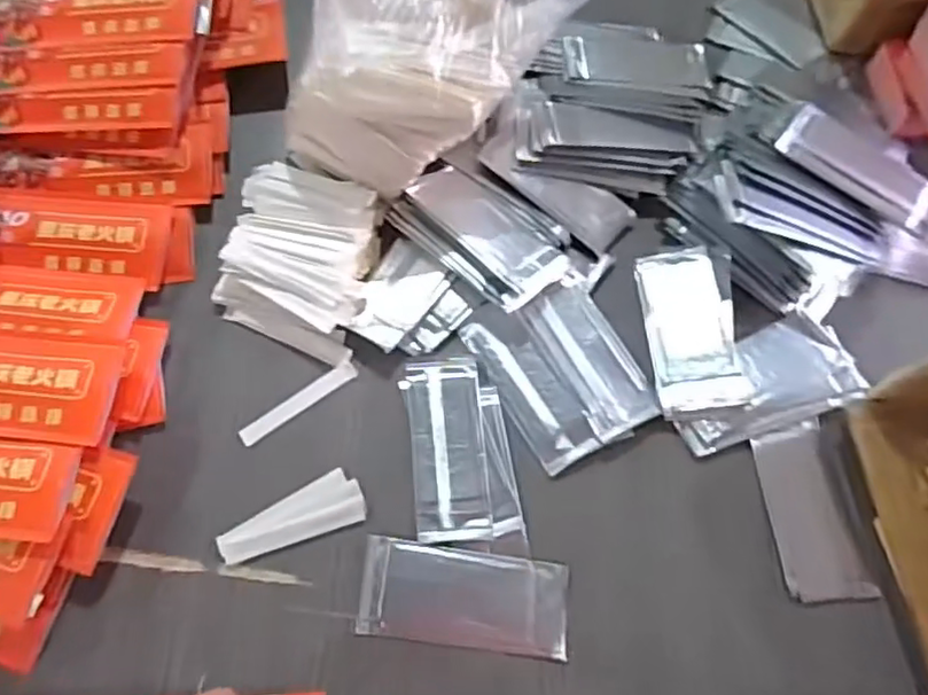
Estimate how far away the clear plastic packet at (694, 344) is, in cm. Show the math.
Endpoints: (676, 250), (707, 411)
Real span ≈ 11.5 cm
Span in pixels = √((707 - 676)² + (411 - 250)²) = 164 px
Focal length ≈ 710 px
Distance from the camera = focal length × real span / span in pixels = 710 × 11.5 / 164 = 49.8 cm
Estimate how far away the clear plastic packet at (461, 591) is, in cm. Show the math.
Endpoints: (360, 584), (567, 613)
Real span ≈ 12.9 cm
Span in pixels = √((567 - 360)² + (613 - 584)²) = 209 px
Distance from the camera = focal length × real span / span in pixels = 710 × 12.9 / 209 = 43.8 cm
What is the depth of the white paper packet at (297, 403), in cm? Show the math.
Endpoints: (241, 441), (354, 366)
Real span ≈ 9.5 cm
Span in pixels = √((354 - 241)² + (441 - 366)²) = 136 px
Distance from the camera = focal length × real span / span in pixels = 710 × 9.5 / 136 = 49.6 cm
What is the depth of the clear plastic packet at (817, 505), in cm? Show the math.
Endpoints: (776, 433), (838, 602)
Real span ≈ 11.6 cm
Span in pixels = √((838 - 776)² + (602 - 433)²) = 180 px
Distance from the camera = focal length × real span / span in pixels = 710 × 11.6 / 180 = 45.8 cm
